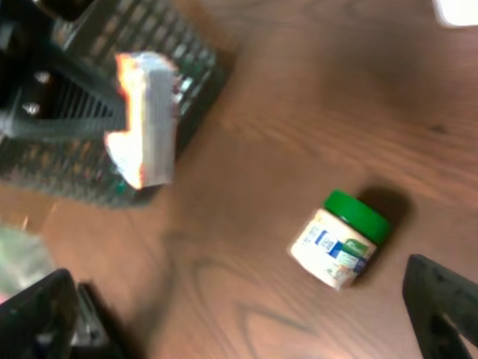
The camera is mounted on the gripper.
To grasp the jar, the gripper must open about sixty-four millimetres.
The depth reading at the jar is three hundred twenty-five millimetres.
